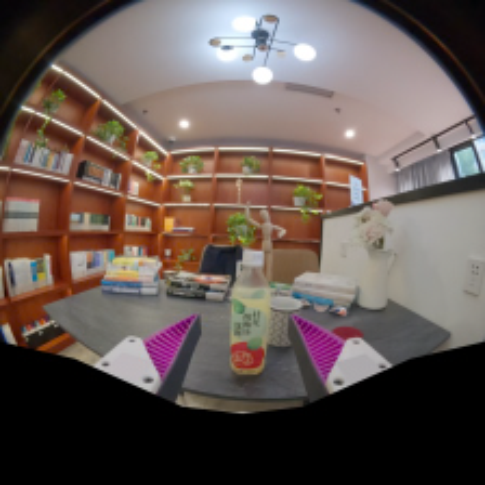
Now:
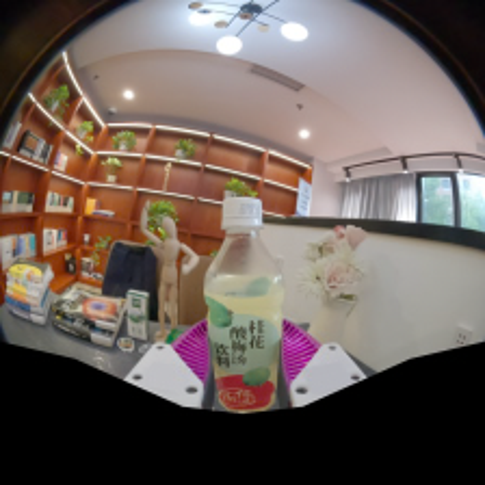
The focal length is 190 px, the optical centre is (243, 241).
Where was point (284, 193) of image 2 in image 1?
[345, 191]
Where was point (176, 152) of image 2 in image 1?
[243, 169]
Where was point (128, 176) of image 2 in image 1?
[203, 195]
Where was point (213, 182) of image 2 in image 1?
[282, 191]
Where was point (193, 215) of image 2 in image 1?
hidden
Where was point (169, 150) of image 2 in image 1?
[237, 168]
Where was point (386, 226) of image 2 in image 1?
[409, 195]
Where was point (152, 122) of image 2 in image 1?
[214, 145]
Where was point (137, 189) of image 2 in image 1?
[213, 205]
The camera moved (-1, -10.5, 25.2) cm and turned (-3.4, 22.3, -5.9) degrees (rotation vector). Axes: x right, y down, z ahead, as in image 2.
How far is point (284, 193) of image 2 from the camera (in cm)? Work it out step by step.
Same point in image 1: (345, 191)
Lens distortion: too large to triangulate
Depth by eye ≈ 276.1 cm
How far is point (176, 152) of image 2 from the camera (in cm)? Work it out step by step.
Same point in image 1: (243, 169)
Lens distortion: too large to triangulate
Depth by eye ≈ 212.1 cm
